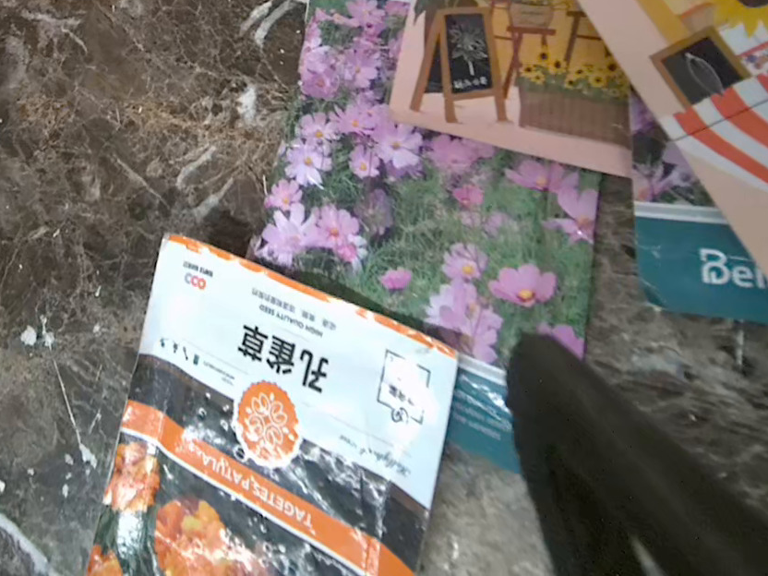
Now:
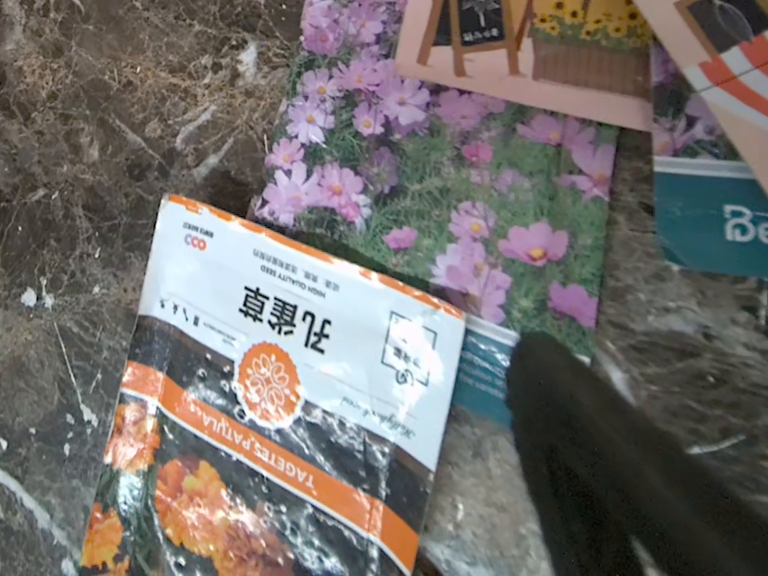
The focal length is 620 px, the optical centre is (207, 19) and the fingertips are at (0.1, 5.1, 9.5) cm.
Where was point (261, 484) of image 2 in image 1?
[260, 523]
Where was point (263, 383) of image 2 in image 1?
[262, 422]
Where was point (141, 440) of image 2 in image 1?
[140, 481]
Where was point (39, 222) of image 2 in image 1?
[40, 261]
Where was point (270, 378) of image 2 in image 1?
[269, 417]
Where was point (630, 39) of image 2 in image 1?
[610, 89]
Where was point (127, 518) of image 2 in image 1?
[126, 560]
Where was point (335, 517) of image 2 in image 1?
[333, 556]
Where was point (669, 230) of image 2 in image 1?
[650, 272]
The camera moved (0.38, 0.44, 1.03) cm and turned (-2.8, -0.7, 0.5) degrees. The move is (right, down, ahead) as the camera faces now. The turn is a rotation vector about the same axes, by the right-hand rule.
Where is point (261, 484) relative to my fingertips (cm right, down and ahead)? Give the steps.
Same point in image 1: (260, 523)
Lens distortion: small
With the camera's turn undone = (260, 523) rotated by (2.8, 0.7, -0.5) degrees = (270, 475)
Disparity in x = 270 - 261 = 9 px, too small to triangulate
Depth ≈ 20.3 cm
Right of the camera ≈ 1.8 cm
Down from the camera ≈ 14.2 cm
Offset = (right, down, depth) - fingertips = (1.8, 14.2, 20.3) - (0.1, 5.1, 9.5) = (1.7, 9.1, 10.8) cm
Is that point where the fingertips would close? no
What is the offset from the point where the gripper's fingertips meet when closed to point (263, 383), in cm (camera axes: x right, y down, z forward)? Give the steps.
Same point in image 1: (262, 422)
Lens distortion: small
With the camera's turn undone = (262, 422) rotated by (2.8, 0.7, -0.5) degrees = (271, 380)
Disparity in x = 271 - 263 = 8 px, too small to triangulate
Depth ≈ 20.8 cm
Right of the camera ≈ 1.9 cm
Down from the camera ≈ 11.4 cm
Offset = (right, down, depth) - fingertips = (1.9, 11.4, 20.8) - (0.1, 5.1, 9.5) = (1.8, 6.3, 11.3) cm
Is that point where the fingertips would close? no
